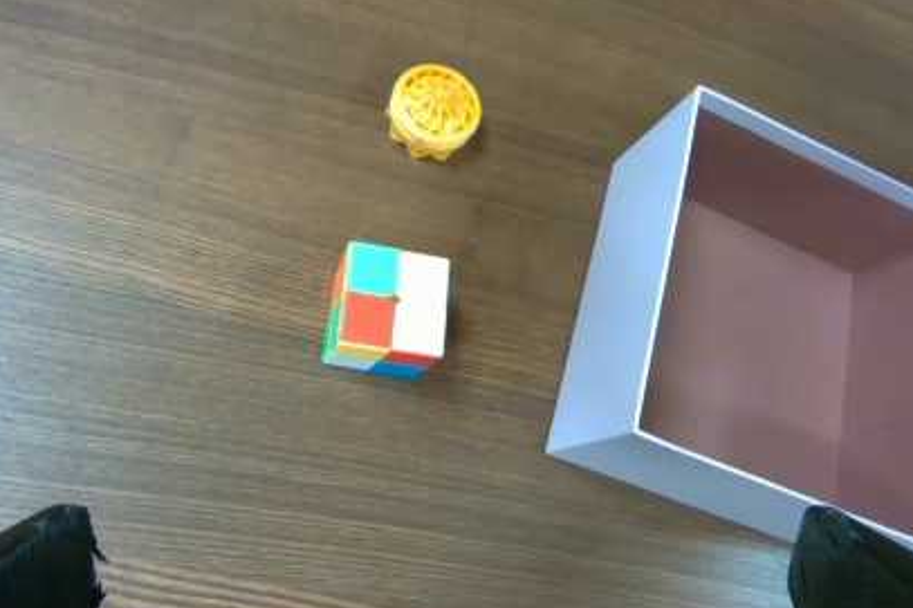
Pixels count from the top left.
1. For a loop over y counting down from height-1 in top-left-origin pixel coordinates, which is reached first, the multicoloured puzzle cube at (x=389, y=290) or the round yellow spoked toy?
the multicoloured puzzle cube
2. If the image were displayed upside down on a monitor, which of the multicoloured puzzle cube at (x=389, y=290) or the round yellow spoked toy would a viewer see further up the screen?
the multicoloured puzzle cube
